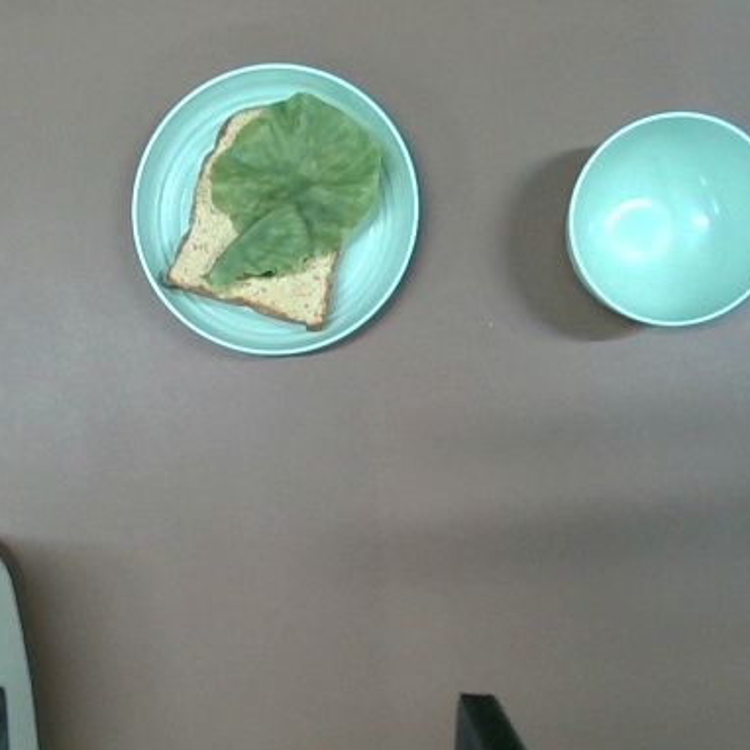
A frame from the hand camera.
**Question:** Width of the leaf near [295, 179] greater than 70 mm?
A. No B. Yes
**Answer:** B.

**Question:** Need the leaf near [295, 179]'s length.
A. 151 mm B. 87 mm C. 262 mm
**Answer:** A.

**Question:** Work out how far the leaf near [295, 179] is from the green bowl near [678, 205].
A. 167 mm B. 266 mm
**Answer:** B.

